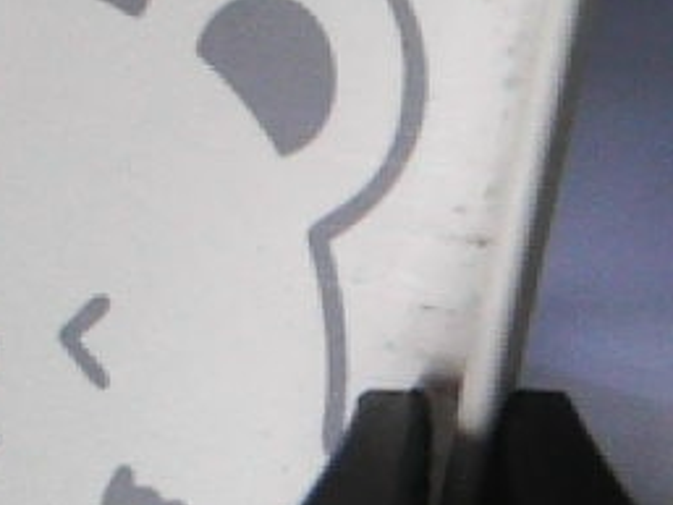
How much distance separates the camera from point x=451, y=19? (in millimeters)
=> 124
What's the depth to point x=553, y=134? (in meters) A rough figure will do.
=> 0.12
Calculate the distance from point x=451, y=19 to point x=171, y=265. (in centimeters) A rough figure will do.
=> 4
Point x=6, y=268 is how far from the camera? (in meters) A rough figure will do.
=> 0.15
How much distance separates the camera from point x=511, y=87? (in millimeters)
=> 122
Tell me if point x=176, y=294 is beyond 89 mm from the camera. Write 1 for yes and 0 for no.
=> 1
